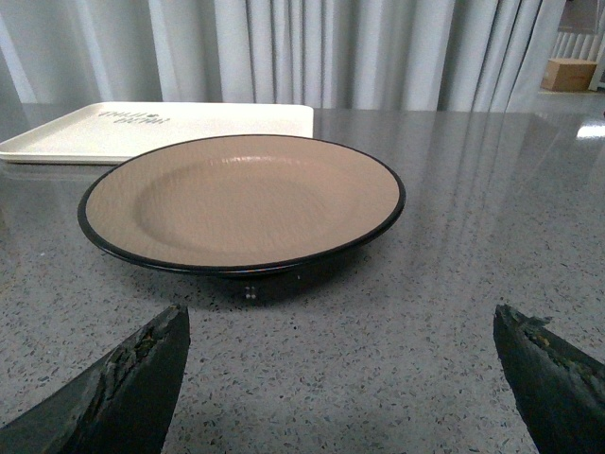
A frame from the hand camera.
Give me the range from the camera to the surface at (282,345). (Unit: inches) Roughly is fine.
8 inches
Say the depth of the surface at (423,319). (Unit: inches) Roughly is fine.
9 inches
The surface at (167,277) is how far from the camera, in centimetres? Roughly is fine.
25 centimetres
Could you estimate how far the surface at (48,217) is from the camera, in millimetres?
330 millimetres
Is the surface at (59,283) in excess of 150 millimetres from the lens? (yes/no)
yes
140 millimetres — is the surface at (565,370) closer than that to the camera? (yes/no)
yes
